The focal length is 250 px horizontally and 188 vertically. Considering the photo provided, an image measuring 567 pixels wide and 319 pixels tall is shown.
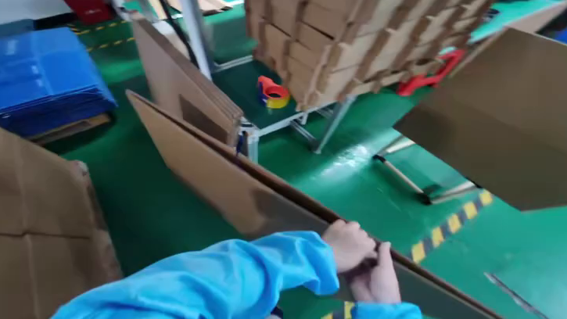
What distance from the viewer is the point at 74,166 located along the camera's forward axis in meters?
1.356

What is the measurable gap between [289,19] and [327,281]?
659 millimetres

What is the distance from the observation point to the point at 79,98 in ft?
4.245

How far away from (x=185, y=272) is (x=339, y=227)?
304mm

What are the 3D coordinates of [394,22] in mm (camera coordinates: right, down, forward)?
(231, -376, 492)

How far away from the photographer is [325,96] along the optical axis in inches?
26.44

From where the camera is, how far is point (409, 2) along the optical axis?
0.440m

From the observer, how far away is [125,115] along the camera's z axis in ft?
5.454

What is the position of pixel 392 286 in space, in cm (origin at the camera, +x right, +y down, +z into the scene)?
(16.1, 25.1, 46.8)

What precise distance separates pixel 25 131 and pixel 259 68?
162.2 cm

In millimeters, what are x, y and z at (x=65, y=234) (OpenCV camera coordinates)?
(-835, 383, 939)

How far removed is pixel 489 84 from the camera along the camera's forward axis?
2.815 feet

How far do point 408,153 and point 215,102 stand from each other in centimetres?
133.0

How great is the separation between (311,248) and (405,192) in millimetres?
1252

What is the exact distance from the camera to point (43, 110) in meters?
1.264

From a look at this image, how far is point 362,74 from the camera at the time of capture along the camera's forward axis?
66.2 cm

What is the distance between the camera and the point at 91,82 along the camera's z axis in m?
1.224
